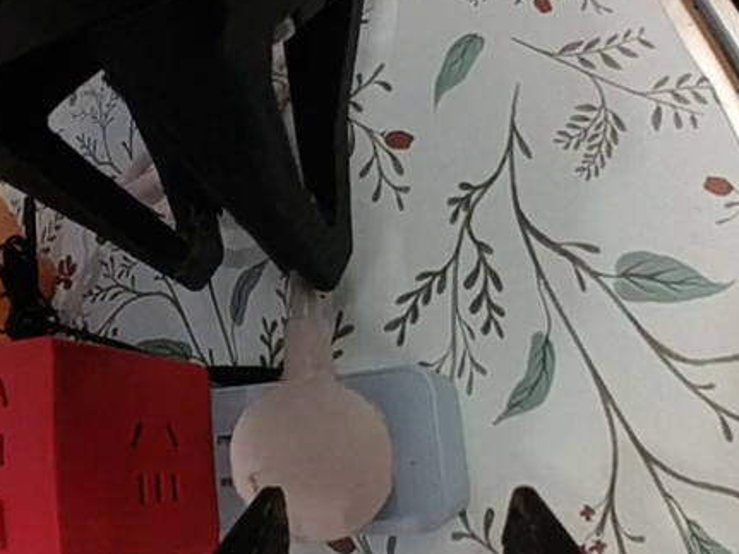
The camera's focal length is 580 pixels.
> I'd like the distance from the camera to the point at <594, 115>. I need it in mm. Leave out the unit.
166
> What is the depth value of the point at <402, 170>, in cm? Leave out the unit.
19.1
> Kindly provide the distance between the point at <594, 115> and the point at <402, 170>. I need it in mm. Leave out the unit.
65
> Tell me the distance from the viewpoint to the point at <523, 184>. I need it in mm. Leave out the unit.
171
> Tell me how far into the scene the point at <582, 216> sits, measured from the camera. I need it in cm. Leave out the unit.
16.2
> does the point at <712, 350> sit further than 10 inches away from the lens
Nope
